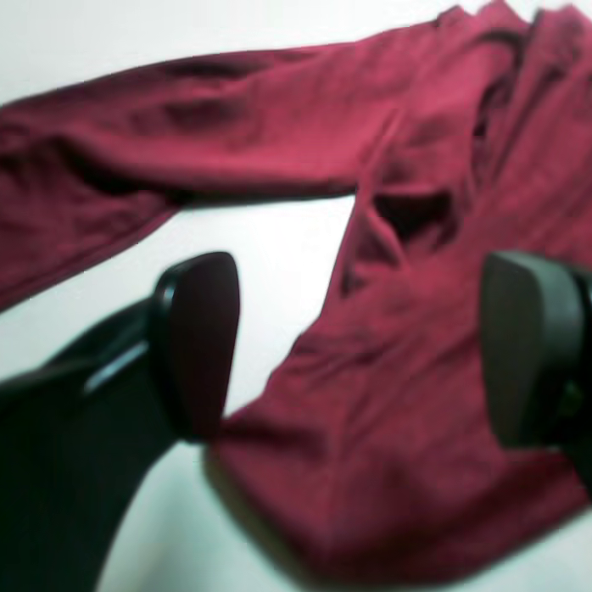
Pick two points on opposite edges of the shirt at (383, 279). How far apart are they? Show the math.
True size: about 26.3 cm
Edge pixels: (340, 44), (440, 580)
Size in pixels = sqrt((440 - 340)^2 + (580 - 44)^2) = 545 px
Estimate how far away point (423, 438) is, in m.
0.179
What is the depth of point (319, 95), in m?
0.241
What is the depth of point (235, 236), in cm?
21.8
